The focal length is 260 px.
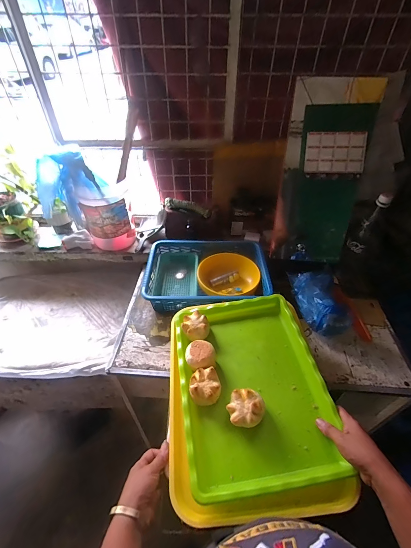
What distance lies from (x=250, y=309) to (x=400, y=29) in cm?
76.6

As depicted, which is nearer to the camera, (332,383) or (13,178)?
(332,383)

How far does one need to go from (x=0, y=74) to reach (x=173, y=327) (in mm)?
794

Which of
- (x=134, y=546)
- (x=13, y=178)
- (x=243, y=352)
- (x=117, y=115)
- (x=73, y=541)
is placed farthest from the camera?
(x=73, y=541)

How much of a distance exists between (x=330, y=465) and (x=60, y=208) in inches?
38.88

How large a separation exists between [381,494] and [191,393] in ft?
1.038

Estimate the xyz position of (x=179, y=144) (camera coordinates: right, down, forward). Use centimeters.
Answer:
(-7.9, -39.3, 80.1)

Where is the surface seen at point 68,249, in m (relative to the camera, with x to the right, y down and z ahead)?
(-0.462, -0.083, 0.886)

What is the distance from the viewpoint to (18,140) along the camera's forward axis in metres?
0.779

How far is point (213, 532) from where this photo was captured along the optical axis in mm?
383

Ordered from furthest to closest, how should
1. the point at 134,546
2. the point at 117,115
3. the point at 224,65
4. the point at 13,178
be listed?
the point at 13,178 → the point at 117,115 → the point at 224,65 → the point at 134,546

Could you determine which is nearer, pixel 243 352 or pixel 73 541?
pixel 243 352

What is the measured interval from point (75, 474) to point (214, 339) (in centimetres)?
91.9

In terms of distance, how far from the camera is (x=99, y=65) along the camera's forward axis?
0.665 metres

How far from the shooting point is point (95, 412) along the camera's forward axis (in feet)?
3.719

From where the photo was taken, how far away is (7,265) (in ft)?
3.237

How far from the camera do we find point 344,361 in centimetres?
65.2

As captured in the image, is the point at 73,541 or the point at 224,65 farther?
the point at 73,541

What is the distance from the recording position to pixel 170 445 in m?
0.466

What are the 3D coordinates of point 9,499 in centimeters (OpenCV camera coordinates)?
(-73.2, 84.0, 98.2)

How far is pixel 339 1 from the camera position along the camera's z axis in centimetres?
59.5

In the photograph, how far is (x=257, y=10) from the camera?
60.2 centimetres

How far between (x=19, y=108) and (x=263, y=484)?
41.19 inches
